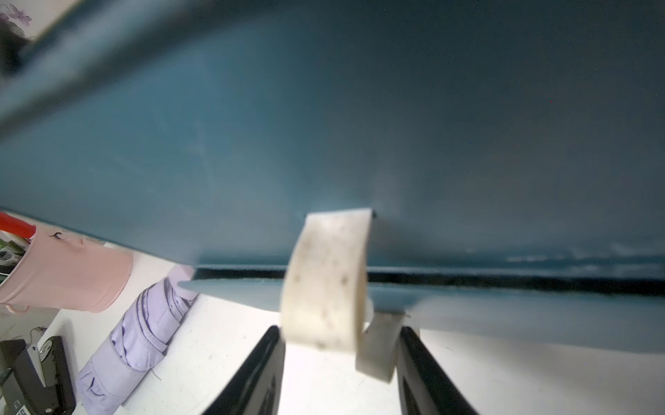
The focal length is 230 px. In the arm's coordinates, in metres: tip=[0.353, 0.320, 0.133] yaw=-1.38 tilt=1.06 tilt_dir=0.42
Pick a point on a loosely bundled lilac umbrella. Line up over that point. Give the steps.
Loosely bundled lilac umbrella: at (132, 349)
Spot straight below the gripper: (390, 349)
Gap right in the picture: about -0.280 m
Gap up in the picture: about 0.000 m
Picture right, in the arm's axes = (cos(yaw), sin(yaw)) = (cos(-1.38), sin(-1.38)) = (0.190, -0.982)
Picture up, in the arm's axes = (-sin(yaw), cos(yaw)) = (0.982, 0.190)
Move = gap right * picture right + gap up * picture up = -0.280 * (0.190, -0.982) + 0.000 * (0.982, 0.190) = (-0.053, 0.275) m
Goal = tip + move = (0.353, 0.320) + (-0.053, 0.275) = (0.300, 0.595) m
Length of the move = sqrt((-0.053)^2 + 0.275^2) = 0.280 m
Lined up before the move (within 0.02 m)? 0.280 >= 0.02, so no
